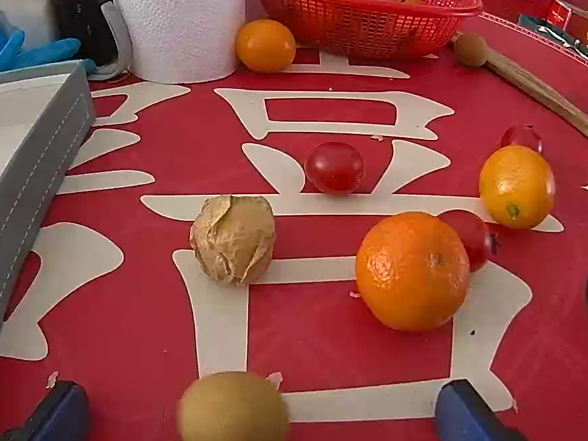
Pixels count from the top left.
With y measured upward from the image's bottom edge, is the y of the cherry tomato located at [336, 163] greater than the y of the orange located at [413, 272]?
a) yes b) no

a

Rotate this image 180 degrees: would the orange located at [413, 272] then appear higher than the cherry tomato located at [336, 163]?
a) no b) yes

b

